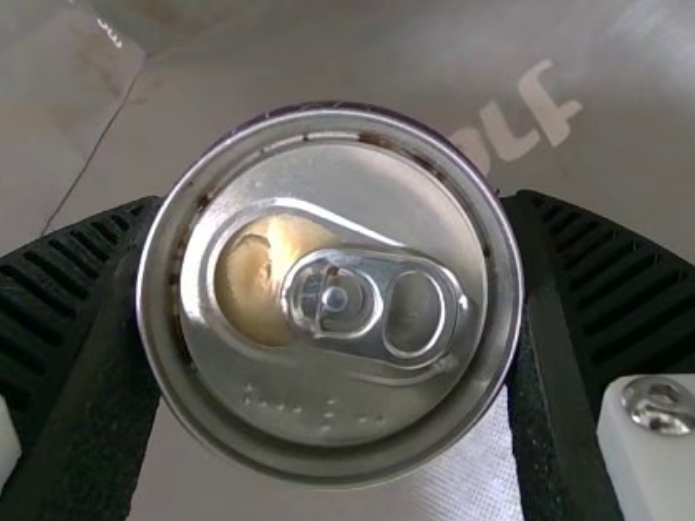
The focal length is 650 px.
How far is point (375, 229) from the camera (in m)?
0.095
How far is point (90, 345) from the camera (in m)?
0.082
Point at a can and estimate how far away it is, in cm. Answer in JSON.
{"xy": [329, 412], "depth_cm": 9.3}
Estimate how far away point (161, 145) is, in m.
0.367
